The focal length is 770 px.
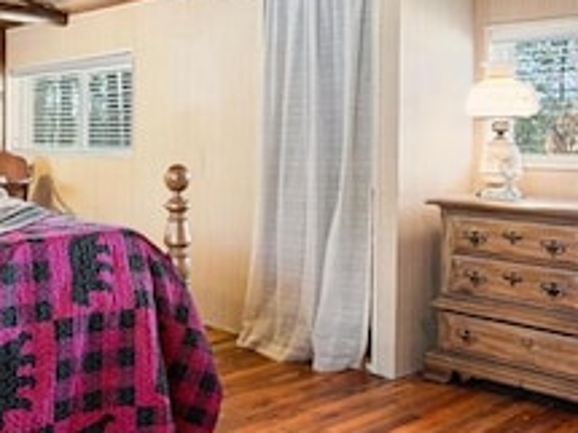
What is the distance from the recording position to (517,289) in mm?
3902

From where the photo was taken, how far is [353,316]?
4264 mm

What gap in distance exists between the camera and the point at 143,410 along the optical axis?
112 inches

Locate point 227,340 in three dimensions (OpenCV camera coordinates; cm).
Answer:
(-40, 74, 476)

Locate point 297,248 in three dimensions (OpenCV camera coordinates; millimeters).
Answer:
(20, 174, 4520)

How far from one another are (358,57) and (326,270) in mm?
1157

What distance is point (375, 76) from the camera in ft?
13.3

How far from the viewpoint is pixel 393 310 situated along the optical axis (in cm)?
412

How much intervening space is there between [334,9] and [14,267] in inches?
96.4

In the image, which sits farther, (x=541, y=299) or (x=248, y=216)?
(x=248, y=216)

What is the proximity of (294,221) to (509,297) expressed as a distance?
122 centimetres

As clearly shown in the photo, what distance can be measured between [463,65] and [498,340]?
150cm

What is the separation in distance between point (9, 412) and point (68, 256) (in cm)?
55

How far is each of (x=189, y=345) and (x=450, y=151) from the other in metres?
2.09

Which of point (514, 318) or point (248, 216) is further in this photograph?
point (248, 216)

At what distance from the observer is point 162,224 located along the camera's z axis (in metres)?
5.45

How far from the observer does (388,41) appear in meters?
3.99

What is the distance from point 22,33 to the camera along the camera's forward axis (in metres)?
6.44

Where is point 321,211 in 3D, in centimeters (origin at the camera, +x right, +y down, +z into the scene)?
(15, -4, 439)

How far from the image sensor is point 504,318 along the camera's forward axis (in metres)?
3.95
